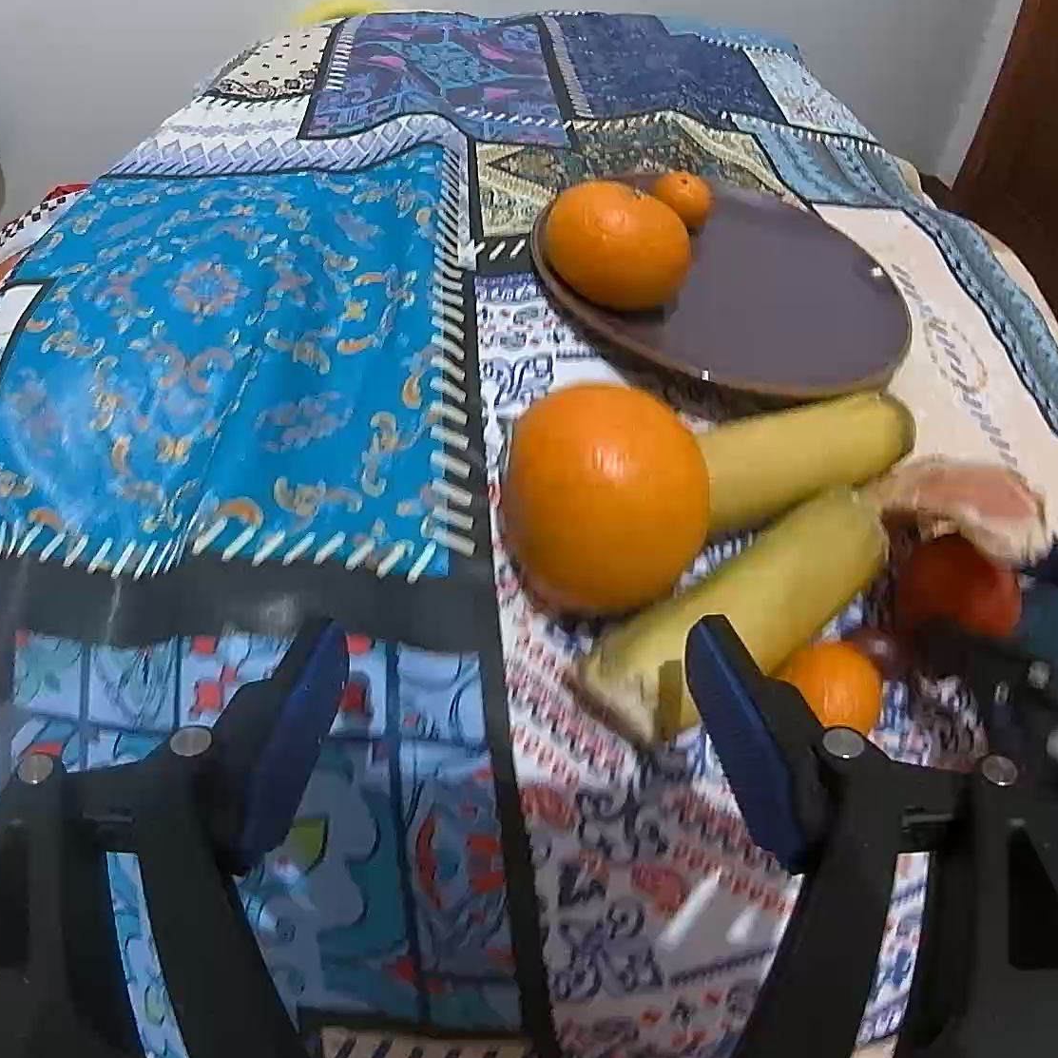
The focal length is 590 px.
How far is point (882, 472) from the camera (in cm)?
19.5
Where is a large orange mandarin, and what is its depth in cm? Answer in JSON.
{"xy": [605, 484], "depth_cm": 14.4}
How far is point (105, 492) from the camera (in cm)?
18.2
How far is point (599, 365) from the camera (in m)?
0.230
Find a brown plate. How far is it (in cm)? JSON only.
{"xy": [784, 308], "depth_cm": 26.3}
